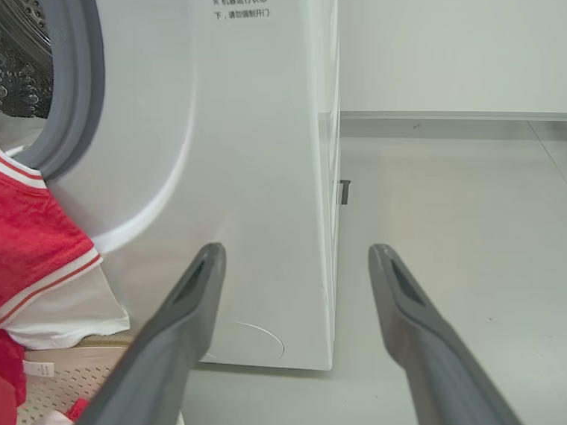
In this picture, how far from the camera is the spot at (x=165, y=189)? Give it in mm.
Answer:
284
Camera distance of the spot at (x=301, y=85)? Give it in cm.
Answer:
21.8
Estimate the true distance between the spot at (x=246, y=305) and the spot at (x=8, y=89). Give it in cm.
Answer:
49.1
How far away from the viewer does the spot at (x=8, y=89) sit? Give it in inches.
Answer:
21.3
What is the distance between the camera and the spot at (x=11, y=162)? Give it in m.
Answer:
0.298
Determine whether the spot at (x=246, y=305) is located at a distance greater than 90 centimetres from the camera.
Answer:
no
